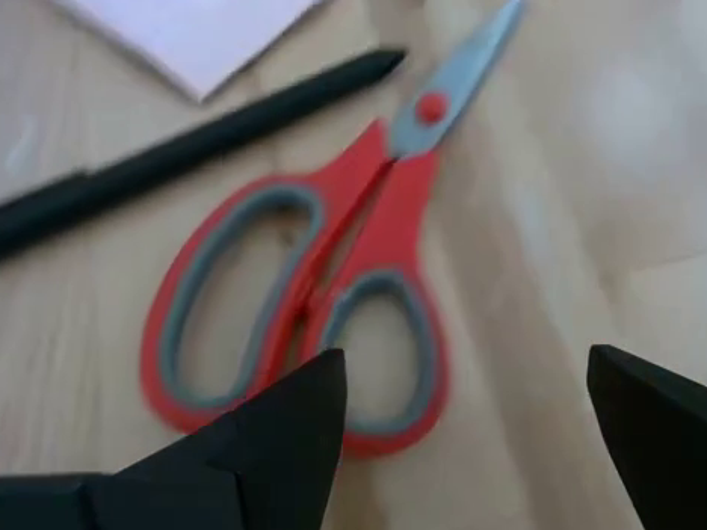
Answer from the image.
Between the black pen at (8,227) and the image centre, which has the larger pixel x-coordinate, the object or the centre?
the centre
If the black pen at (8,227) were shoved straight away from the red-handled scissors at (387,163), which way would it slide in the camera's view, right or left?
left
